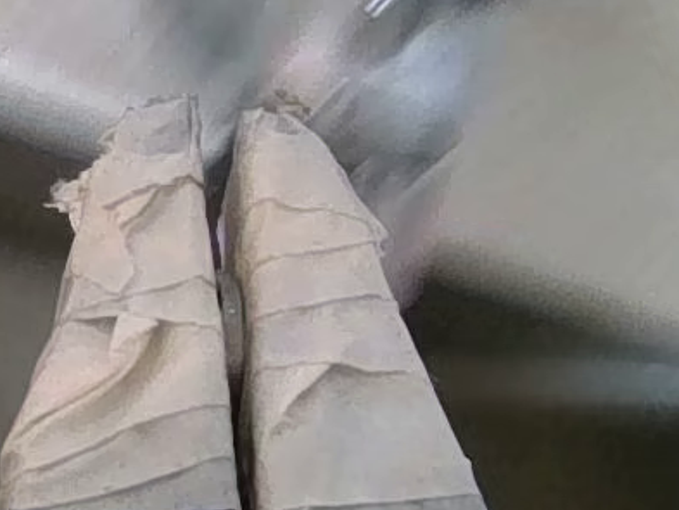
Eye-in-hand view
<question>Work out how far the surface at [185, 509] is from the camera's viewpoint. Round it.</question>
<answer>Approximately 8 cm</answer>
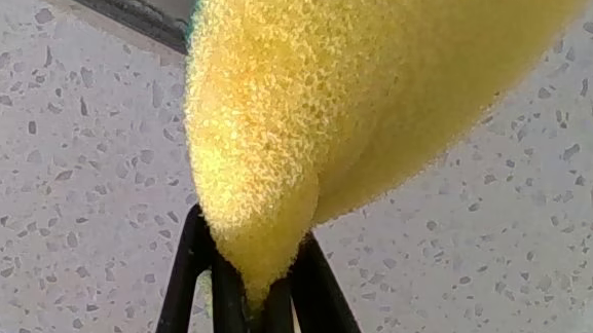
<question>Work out how far the surface at [75, 143] is from the camera's viewpoint. Round it.</question>
<answer>Approximately 19 cm</answer>
